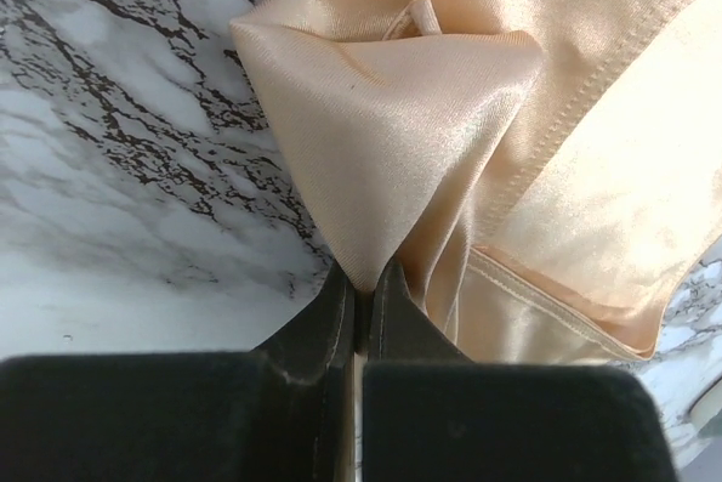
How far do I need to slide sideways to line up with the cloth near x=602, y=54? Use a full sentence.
Relative to the jaws, the side-to-side position of the cloth is 0.070 m to the right.
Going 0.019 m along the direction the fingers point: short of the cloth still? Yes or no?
Yes
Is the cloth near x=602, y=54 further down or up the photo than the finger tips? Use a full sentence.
The cloth near x=602, y=54 is further up in the photo.
